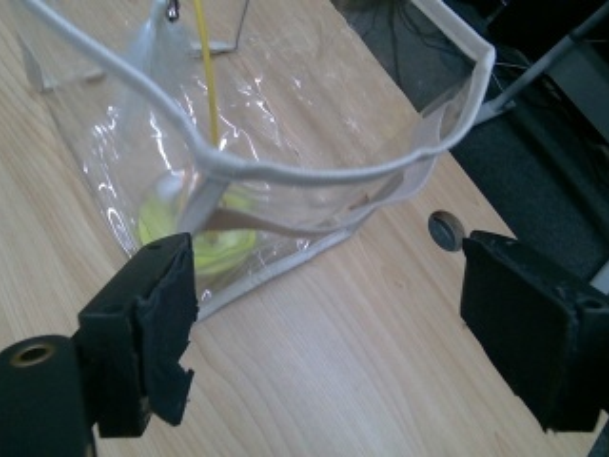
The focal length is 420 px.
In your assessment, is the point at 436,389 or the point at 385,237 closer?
the point at 436,389

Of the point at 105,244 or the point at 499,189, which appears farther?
the point at 499,189

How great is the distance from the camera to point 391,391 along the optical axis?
1.173ft

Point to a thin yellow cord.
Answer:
[206,65]

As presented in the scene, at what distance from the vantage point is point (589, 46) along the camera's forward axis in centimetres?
142.6

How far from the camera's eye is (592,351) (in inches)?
2.62

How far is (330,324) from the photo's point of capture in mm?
362

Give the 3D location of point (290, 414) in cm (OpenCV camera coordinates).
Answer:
(-1.1, 14.4, 31.9)

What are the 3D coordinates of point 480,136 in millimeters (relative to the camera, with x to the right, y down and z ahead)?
(688, -361, 1628)

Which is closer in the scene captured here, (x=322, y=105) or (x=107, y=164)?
(x=107, y=164)

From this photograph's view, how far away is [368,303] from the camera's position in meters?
0.383

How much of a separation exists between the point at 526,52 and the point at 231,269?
7.047ft

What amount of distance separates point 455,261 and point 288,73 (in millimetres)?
277

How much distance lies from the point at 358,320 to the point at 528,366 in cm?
30.3

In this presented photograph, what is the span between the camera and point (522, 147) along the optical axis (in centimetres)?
169.6

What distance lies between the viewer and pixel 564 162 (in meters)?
1.764

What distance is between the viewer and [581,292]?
71 mm

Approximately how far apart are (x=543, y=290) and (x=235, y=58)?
1.425 feet
